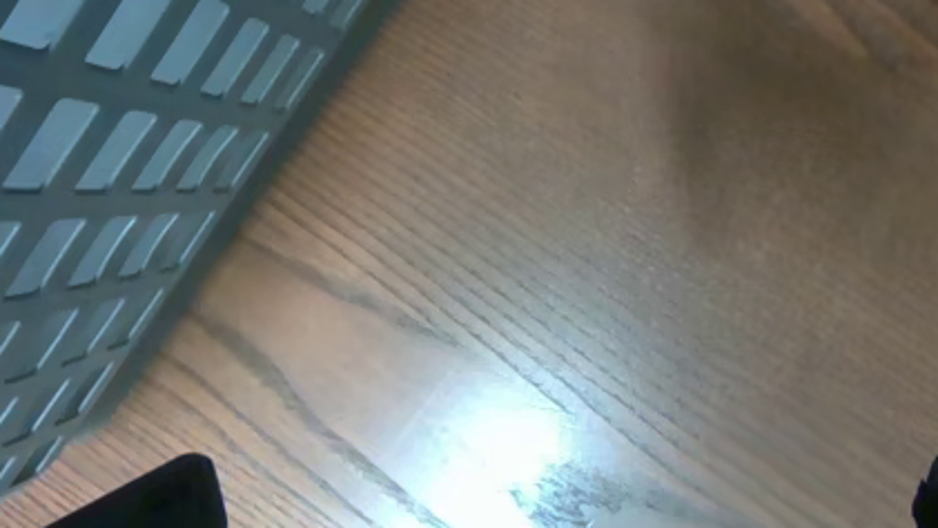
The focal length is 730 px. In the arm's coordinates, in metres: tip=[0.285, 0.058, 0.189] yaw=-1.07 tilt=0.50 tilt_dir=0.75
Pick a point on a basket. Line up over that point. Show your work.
Basket: at (70, 108)
Going straight down, the gripper lands at: (623, 339)
Gap right in the image ≈ -0.127 m
Gap up in the image ≈ 0.066 m
Image right, in the arm's axes = (cos(yaw), sin(yaw)) = (cos(-1.07), sin(-1.07)) = (0.480, -0.877)
Image up, in the arm's axes = (-sin(yaw), cos(yaw)) = (0.877, 0.480)
Move = gap right * image right + gap up * image up = -0.127 * (0.480, -0.877) + 0.066 * (0.877, 0.480) = (-0.003, 0.143) m
Target = tip + move = (0.285, 0.058) + (-0.003, 0.143) = (0.282, 0.201) m
Length of the move = sqrt((-0.003)^2 + 0.143^2) = 0.143 m
Lined up before the move (within 0.02 m)? 0.143 >= 0.02, so no
